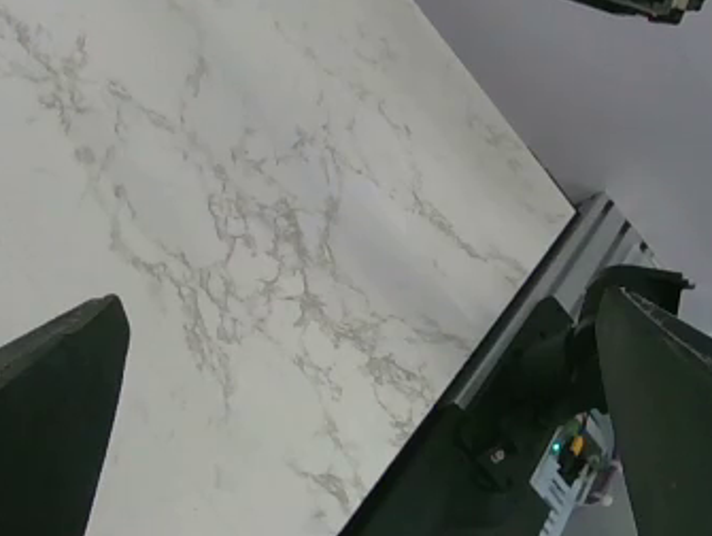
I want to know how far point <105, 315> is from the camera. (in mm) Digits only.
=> 137
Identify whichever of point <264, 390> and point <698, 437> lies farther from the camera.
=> point <264, 390>
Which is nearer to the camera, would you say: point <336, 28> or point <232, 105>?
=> point <232, 105>
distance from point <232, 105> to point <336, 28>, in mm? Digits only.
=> 165
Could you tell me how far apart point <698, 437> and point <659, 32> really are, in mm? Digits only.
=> 768
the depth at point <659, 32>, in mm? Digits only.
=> 786
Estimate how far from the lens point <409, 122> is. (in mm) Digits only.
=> 739
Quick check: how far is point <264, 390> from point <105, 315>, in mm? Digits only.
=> 401
